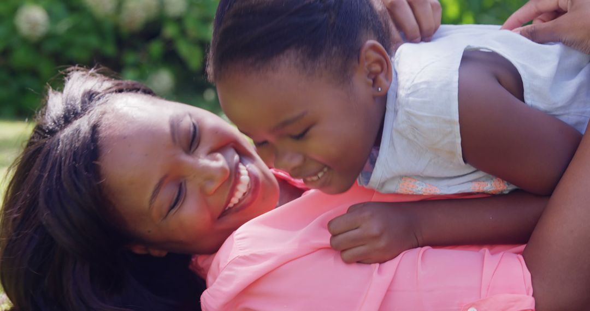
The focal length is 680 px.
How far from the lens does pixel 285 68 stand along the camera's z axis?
72.7 inches

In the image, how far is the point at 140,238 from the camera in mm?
2414

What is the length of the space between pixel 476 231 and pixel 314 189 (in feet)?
1.82

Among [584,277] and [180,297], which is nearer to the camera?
[584,277]

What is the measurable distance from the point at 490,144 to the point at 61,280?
1.52 metres

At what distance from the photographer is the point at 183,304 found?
2.51m

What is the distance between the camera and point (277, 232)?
2100mm

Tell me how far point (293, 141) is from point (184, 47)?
434 cm

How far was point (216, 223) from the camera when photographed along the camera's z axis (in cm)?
235

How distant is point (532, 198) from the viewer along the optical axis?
6.51 feet

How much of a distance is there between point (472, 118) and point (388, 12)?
59 centimetres

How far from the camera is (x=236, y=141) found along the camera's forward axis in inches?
99.6

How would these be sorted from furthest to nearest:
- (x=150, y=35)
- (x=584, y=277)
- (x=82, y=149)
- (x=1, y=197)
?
(x=150, y=35), (x=1, y=197), (x=82, y=149), (x=584, y=277)

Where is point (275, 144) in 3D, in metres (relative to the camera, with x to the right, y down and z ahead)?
(-0.06, -0.03, 1.97)

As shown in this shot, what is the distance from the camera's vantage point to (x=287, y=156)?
1963 mm

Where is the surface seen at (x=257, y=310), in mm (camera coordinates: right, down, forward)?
(-113, 461, 2025)

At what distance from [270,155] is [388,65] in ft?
1.42

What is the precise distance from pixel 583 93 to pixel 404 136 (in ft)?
1.90

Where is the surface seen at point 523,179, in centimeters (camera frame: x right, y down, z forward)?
(63, 7, 189)

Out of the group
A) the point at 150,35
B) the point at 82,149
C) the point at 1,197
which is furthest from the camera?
the point at 150,35

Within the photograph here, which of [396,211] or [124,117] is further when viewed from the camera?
[124,117]

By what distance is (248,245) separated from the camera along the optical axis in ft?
6.73
